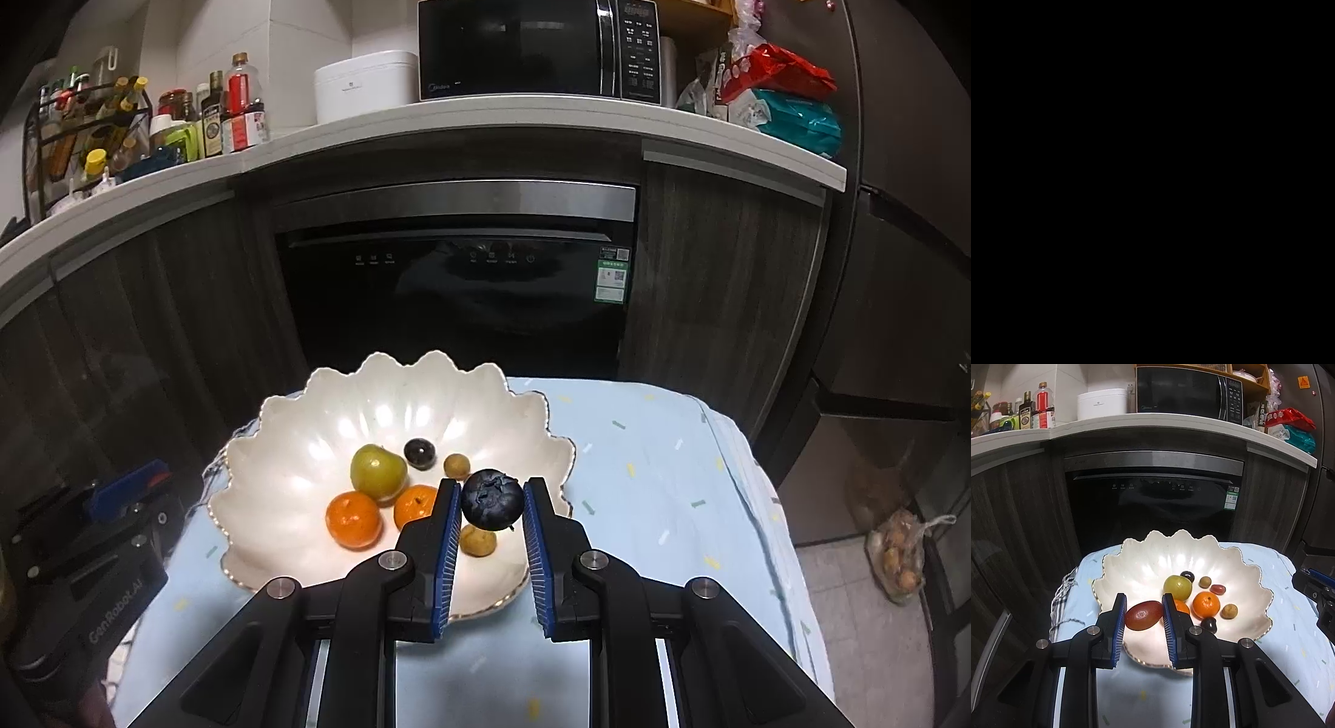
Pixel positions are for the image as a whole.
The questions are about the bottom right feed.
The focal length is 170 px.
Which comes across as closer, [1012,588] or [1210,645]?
[1210,645]

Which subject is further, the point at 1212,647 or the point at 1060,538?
the point at 1060,538

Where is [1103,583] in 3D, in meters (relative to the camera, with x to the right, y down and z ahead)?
(-0.074, 0.057, 0.246)

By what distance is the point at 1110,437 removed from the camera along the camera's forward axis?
1.397ft

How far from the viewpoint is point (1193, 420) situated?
0.37m

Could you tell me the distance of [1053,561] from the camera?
526mm

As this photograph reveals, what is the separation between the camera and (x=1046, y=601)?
473mm

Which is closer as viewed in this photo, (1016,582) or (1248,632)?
(1248,632)

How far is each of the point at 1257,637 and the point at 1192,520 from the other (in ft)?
1.51

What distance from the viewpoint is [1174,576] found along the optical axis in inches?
10.73

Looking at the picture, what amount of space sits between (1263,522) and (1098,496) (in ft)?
2.02

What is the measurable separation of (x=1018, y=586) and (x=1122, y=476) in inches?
17.50

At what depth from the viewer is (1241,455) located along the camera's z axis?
17.16 inches

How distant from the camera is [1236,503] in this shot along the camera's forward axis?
532 millimetres

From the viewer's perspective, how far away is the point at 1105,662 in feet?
0.19

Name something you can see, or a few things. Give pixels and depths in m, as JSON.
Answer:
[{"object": "reddish-brown oval fruit", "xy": [1143, 615], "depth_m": 0.106}, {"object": "white scalloped bowl", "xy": [1134, 566], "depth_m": 0.317}, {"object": "green fruit", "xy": [1177, 587], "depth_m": 0.260}]

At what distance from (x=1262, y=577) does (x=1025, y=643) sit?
2.136ft

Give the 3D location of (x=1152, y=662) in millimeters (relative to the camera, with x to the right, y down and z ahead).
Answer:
(1, 124, 153)
